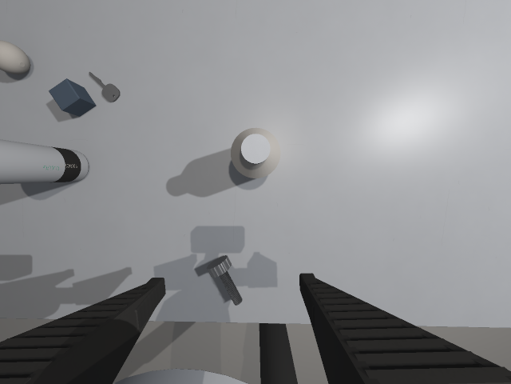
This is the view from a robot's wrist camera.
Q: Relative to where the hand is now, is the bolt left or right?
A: left
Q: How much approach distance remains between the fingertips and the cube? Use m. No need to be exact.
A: 0.20 m
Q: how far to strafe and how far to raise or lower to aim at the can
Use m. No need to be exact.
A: left 0.27 m; up 0.07 m
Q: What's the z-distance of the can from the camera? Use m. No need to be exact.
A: 0.26 m
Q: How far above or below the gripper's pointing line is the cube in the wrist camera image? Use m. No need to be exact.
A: up 0.17 m
